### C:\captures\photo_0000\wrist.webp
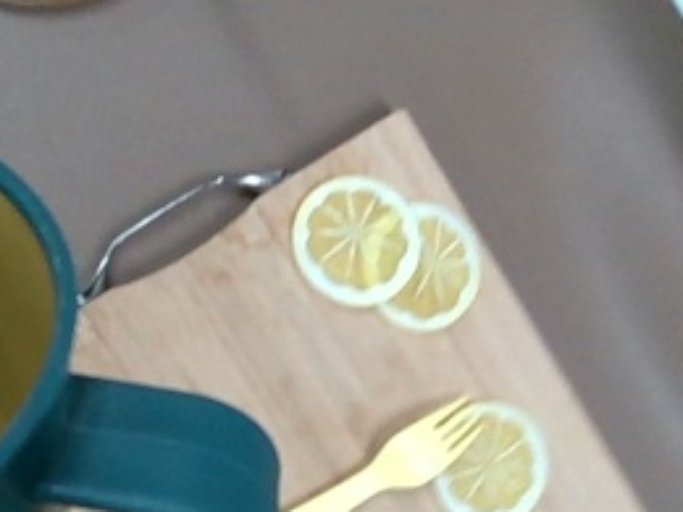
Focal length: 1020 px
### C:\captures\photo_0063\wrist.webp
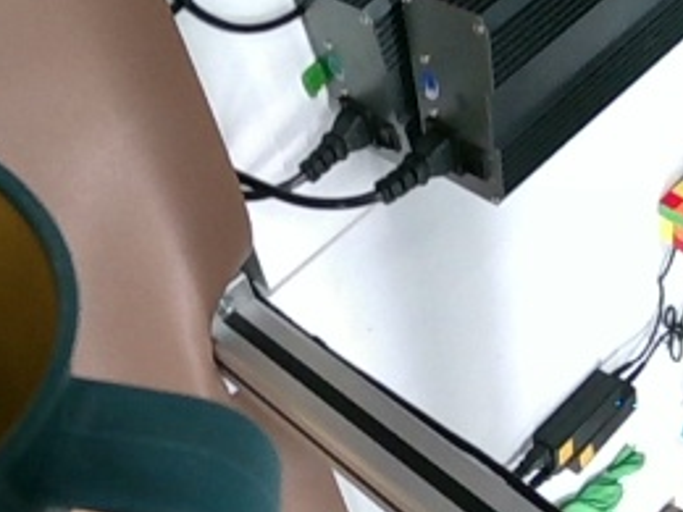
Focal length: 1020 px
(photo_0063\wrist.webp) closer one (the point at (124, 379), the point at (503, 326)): the point at (124, 379)
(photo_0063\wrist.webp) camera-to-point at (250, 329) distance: 58.1 cm
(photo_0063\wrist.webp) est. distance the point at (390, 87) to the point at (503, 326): 39.0 cm
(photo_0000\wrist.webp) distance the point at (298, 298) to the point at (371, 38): 13.3 cm
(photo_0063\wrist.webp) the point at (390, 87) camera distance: 54.4 cm
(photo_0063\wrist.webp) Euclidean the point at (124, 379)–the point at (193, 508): 44.6 cm
